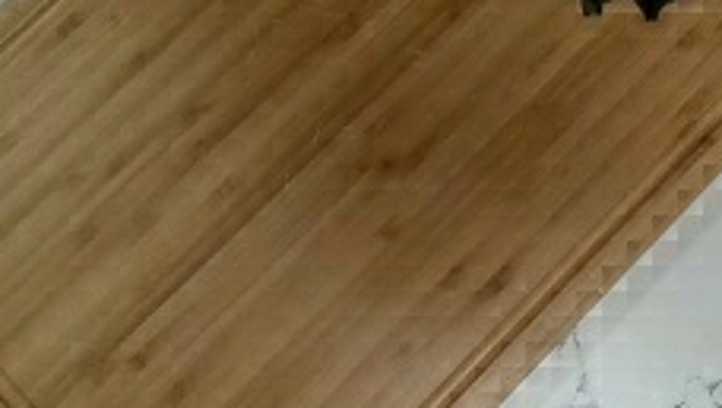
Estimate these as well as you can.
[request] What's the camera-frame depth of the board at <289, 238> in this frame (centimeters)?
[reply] About 44.0 centimeters.
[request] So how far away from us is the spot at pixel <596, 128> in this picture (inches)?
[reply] 17.0 inches or so.
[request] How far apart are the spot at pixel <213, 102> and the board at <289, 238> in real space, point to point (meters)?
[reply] About 0.074 meters apart.
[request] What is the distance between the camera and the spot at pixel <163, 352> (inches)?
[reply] Estimated at 17.3 inches.
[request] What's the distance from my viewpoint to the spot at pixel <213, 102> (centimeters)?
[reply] Maybe 45.6 centimeters.
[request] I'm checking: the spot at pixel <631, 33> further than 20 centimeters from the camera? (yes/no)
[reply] Yes
